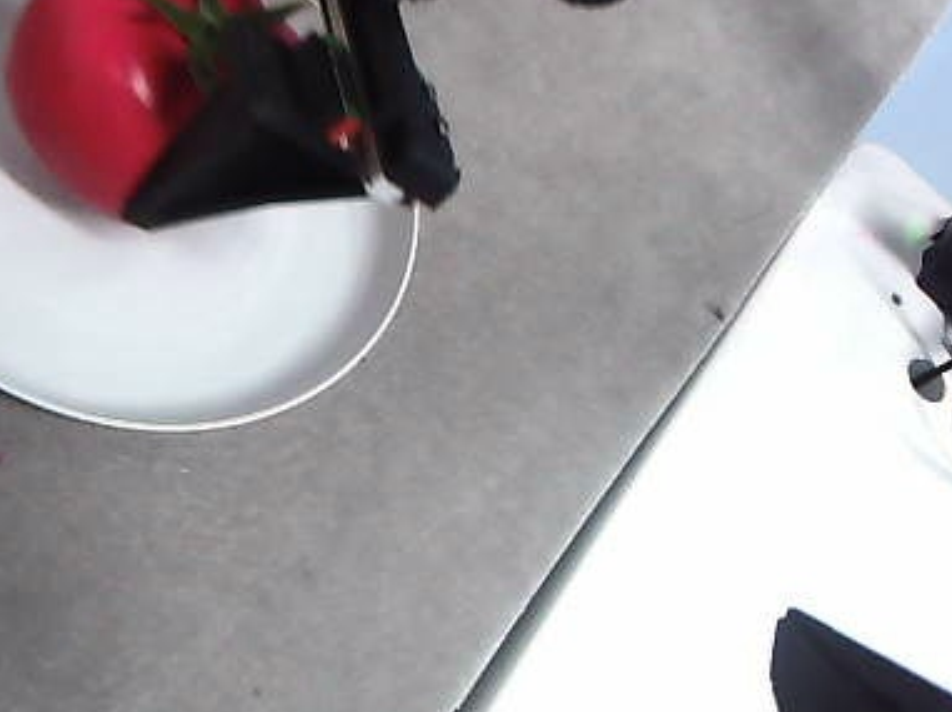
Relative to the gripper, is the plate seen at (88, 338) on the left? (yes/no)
Yes
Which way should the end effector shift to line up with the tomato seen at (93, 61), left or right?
Left.
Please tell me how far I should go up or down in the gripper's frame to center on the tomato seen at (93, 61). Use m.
It's 0.043 metres up in the gripper's frame.
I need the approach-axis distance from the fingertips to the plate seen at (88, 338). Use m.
I'd say 0.213 metres.
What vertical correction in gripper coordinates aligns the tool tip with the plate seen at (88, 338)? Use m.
Go 0.037 metres down.
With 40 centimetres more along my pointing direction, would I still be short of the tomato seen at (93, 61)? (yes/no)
No
